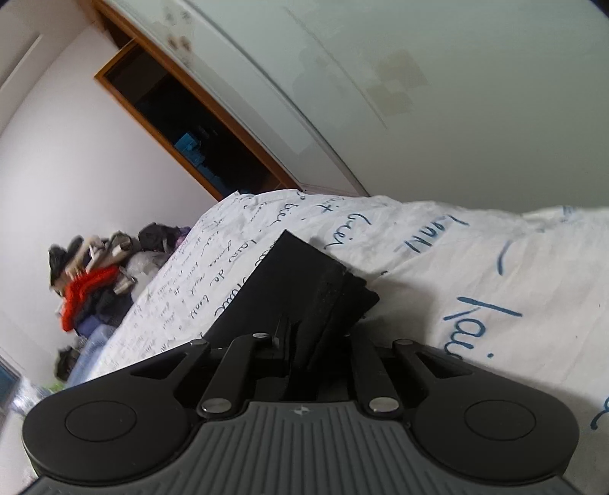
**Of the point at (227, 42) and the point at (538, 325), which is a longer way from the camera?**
The point at (227, 42)

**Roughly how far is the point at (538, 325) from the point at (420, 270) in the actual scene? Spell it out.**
Sixty-five millimetres

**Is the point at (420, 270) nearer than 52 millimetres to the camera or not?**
No

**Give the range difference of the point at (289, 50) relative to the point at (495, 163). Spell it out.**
One hundred thirty millimetres

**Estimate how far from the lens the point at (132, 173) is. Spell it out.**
Two thousand one hundred twenty-six millimetres

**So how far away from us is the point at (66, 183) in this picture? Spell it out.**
One thousand eight hundred seventy-one millimetres

